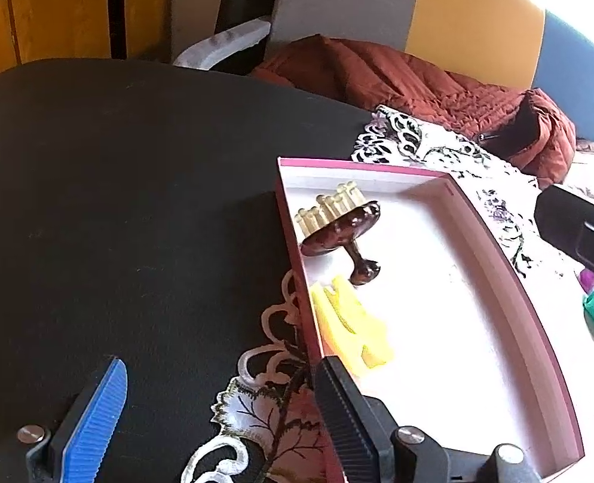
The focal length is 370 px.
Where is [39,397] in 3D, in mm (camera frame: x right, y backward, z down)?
(-145, -159, 91)

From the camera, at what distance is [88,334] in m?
0.197

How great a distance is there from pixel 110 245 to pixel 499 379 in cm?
31.2

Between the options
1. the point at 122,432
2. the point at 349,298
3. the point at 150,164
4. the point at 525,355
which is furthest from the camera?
the point at 150,164

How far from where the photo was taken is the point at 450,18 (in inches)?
31.32

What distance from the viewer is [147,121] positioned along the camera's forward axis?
0.391 metres

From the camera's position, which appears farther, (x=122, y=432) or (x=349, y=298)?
(x=349, y=298)

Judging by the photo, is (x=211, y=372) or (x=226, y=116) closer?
(x=211, y=372)

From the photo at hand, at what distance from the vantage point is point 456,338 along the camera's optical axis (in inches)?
9.88

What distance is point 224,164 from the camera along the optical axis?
35.0 cm

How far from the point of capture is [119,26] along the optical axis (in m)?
0.935

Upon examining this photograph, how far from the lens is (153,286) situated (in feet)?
0.771

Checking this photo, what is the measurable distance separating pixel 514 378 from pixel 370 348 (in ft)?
0.462

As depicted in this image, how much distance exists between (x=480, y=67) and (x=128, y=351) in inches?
40.95

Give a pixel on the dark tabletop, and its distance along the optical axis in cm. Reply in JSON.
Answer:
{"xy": [61, 204], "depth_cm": 27.2}

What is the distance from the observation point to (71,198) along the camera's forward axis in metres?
0.280

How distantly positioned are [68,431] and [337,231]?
7.75 inches

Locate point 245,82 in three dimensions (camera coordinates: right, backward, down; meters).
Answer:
(-0.068, -0.519, -0.242)
